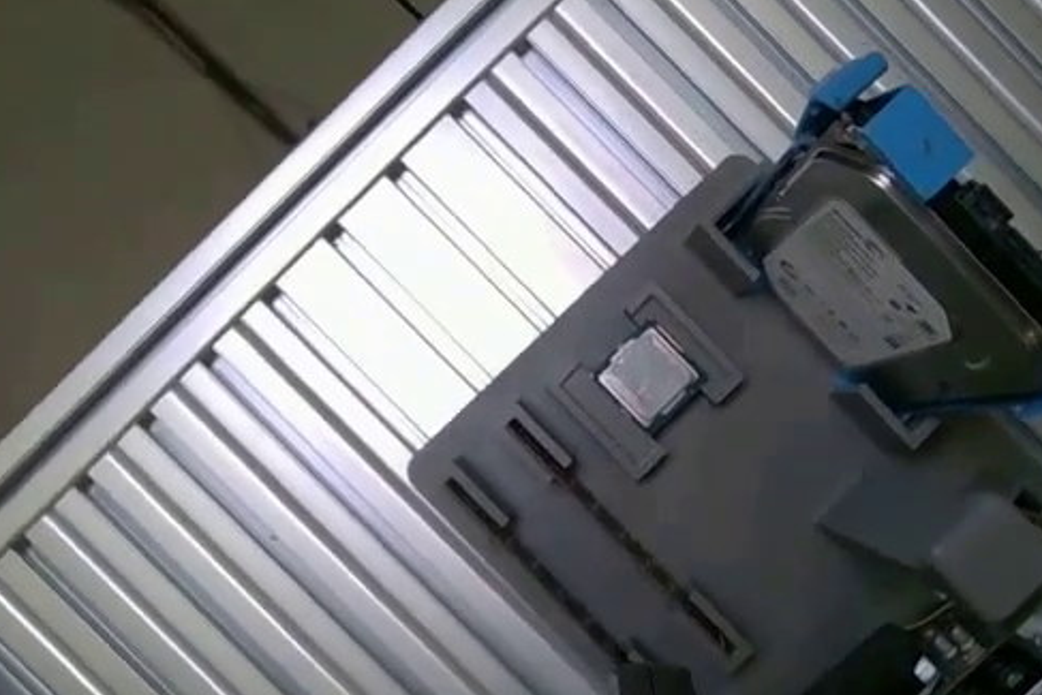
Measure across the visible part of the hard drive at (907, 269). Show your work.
Real span ≈ 9.8 cm
Edge pixels: (804, 159), (1026, 396)
Span in the image = √((1026 − 804)² + (396 − 159)²) = 325 px
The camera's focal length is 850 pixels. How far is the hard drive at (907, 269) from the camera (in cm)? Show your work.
Distance = focal length × real span ÷ span in the image = 850 × 9.8 ÷ 325 = 25.6 cm
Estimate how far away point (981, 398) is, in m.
0.281
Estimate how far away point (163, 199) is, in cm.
103.5
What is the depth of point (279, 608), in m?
0.378
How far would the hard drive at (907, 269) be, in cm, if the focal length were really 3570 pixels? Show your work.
Distance = focal length × real span ÷ span in the image = 3570 × 9.8 ÷ 325 = 107.6 cm
